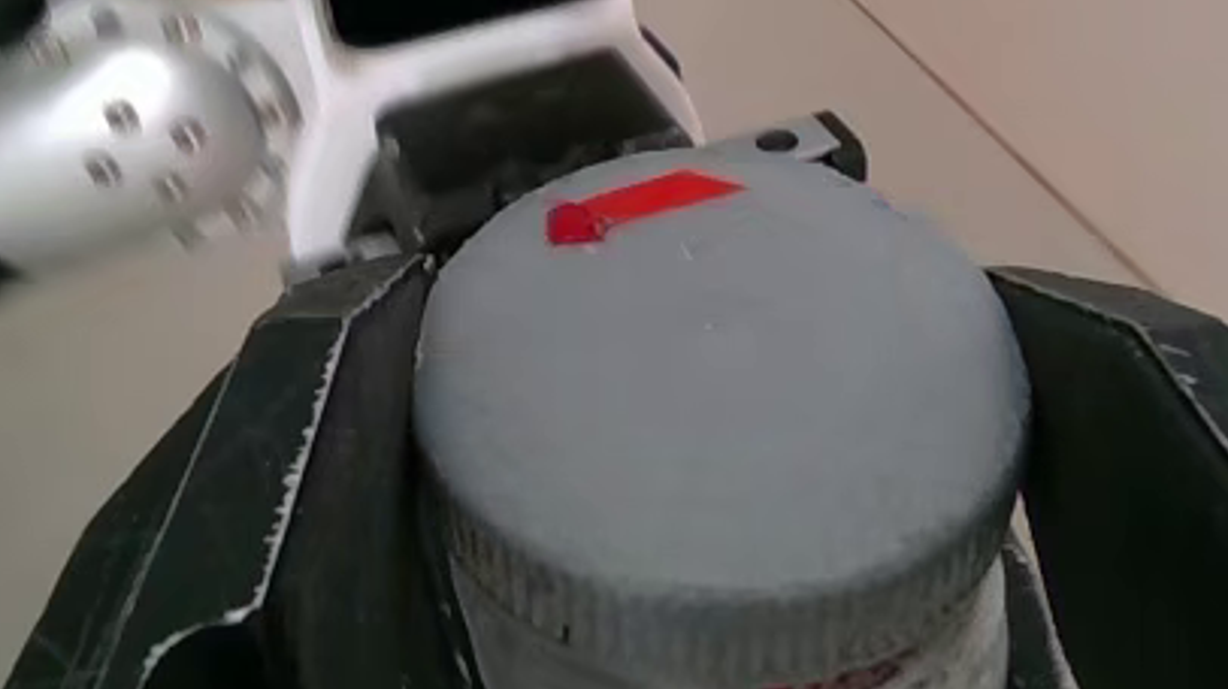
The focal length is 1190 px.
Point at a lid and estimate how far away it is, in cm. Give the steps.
Pixel: (712, 385)
Opposite edges: (419, 375), (1021, 457)
Size in the image = √((1021 - 419)² + (457 - 375)²) = 608 px
Real size ≈ 4.4 cm
Depth = focal length × real size / size in the image = 1190 × 4.4 / 608 = 8.6 cm
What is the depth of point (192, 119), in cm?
22.0
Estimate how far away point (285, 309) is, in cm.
8.2
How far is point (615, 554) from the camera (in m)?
0.076
